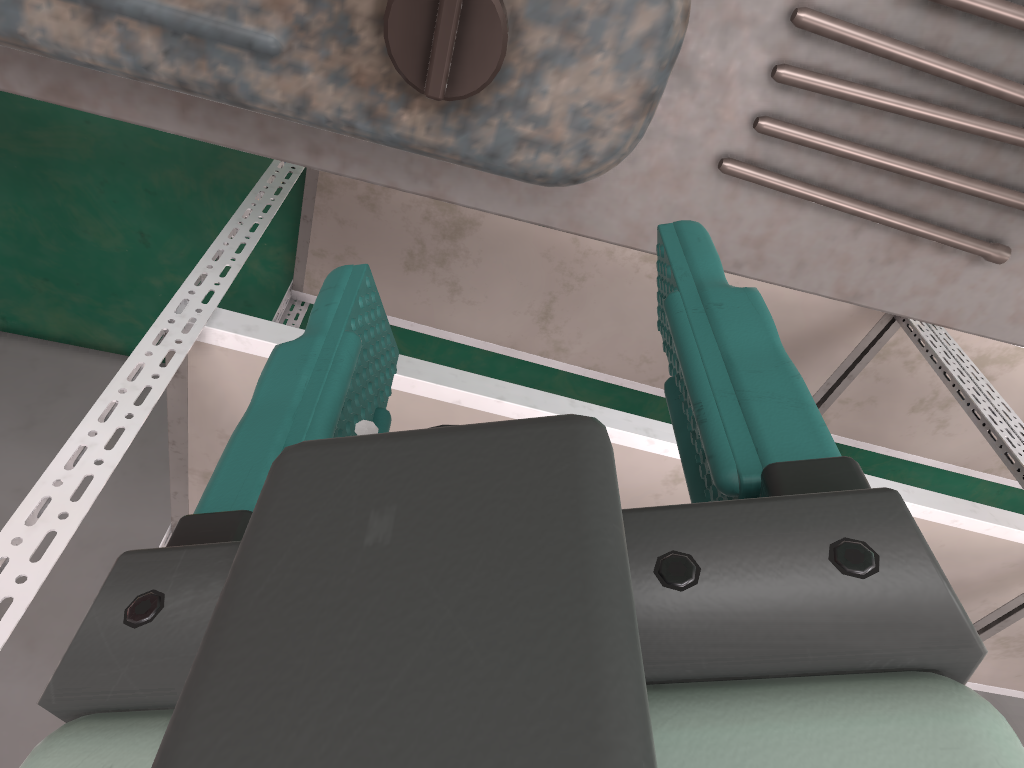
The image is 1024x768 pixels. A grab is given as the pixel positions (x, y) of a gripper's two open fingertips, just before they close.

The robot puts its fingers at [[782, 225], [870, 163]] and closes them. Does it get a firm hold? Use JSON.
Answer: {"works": false, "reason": "blocked"}

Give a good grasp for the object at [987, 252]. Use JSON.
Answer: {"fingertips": [[850, 230], [883, 184]]}

